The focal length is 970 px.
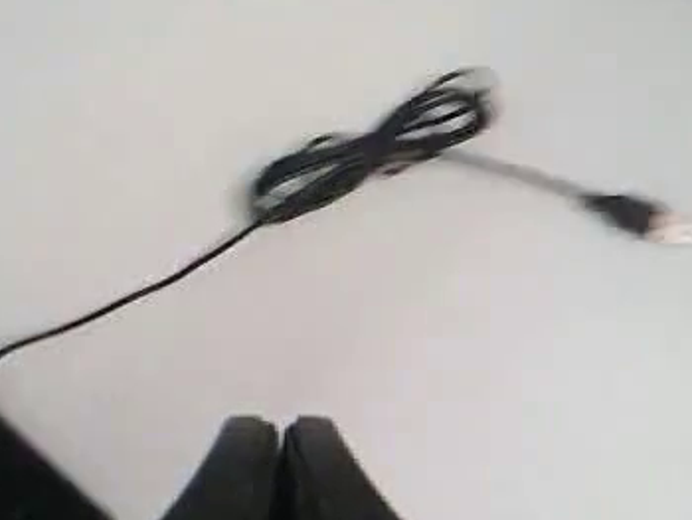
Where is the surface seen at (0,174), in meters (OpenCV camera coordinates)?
(-0.147, -0.036, 0.406)

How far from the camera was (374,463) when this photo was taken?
1.224 feet

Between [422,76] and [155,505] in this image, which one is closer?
[155,505]

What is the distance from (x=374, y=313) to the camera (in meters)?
0.391

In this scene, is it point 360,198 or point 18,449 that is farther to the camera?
point 360,198

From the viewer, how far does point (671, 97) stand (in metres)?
0.426

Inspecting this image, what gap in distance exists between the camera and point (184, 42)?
428 mm

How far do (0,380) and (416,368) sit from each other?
165mm

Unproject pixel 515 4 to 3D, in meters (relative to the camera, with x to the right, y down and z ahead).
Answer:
(0.074, -0.112, 0.439)

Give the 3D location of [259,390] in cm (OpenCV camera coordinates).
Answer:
(-3.4, 5.1, 38.0)

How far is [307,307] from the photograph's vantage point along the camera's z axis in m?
0.391

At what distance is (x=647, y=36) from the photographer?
435mm

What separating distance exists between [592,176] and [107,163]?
0.203 meters

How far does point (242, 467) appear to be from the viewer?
0.099 meters

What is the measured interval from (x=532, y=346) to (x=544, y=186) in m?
0.068

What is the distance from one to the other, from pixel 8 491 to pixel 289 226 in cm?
15.0

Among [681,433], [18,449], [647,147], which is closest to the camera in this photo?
[18,449]

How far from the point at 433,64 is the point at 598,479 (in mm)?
184

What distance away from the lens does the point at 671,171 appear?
16.33 inches

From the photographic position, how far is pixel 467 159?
41.4cm

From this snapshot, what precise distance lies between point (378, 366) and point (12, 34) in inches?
8.63

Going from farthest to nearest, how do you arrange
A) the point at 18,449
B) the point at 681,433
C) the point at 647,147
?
the point at 647,147
the point at 681,433
the point at 18,449

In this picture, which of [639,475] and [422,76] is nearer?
[639,475]
